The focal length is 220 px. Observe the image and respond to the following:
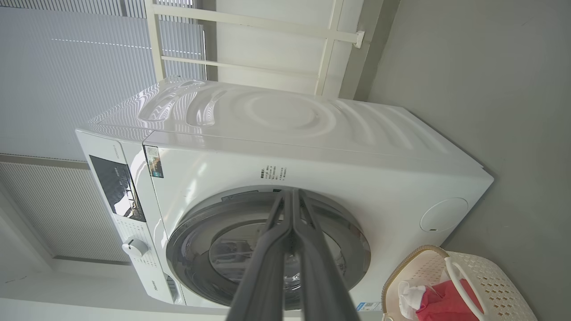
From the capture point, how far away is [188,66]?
1196 millimetres

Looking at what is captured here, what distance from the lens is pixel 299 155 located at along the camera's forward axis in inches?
16.52

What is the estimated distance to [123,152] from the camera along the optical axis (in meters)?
0.41

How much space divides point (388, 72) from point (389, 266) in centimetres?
83.7

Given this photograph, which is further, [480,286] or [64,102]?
[64,102]

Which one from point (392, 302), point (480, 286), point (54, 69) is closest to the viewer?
point (480, 286)

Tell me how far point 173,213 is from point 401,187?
484 mm

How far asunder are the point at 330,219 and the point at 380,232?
155mm

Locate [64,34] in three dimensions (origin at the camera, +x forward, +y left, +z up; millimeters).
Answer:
(1145, 1228, 806)

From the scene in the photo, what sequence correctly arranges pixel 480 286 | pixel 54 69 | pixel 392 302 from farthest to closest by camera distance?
pixel 54 69 → pixel 392 302 → pixel 480 286

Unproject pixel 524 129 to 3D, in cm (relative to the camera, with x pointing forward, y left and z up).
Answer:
(41.7, -48.8, 10.0)

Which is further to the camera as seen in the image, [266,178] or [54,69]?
[54,69]

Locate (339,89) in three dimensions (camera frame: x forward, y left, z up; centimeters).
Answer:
(131.0, -33.2, 53.4)

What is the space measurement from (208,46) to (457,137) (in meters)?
1.24

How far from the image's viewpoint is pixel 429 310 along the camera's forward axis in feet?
1.38

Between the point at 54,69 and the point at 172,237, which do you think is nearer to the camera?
the point at 172,237

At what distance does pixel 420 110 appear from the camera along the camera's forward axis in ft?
2.45

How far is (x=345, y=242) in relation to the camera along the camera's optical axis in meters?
0.46

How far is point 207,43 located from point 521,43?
1.27m

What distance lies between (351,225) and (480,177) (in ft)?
0.96

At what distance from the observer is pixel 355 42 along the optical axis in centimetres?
111.8

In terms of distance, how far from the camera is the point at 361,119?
0.62 meters

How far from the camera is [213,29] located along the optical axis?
1146mm
